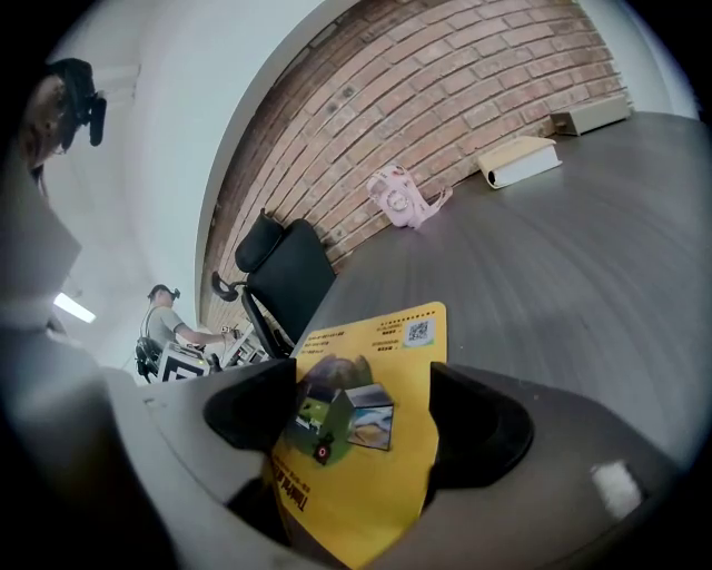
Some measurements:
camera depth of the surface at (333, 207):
61.6 cm.
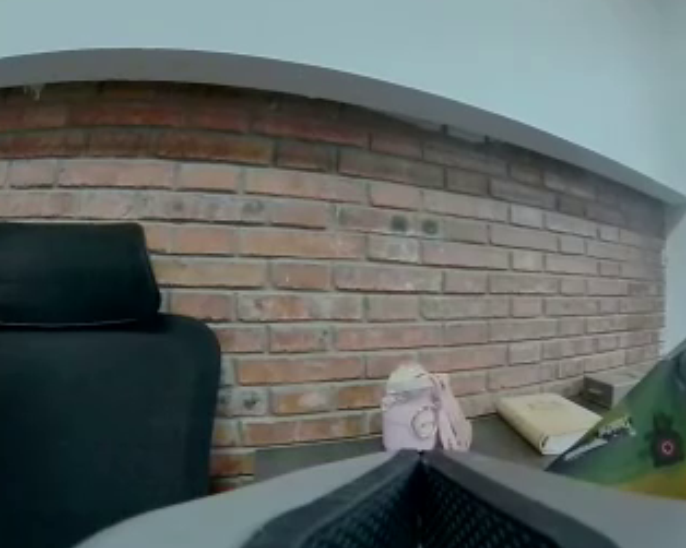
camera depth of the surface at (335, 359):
63.0 cm.
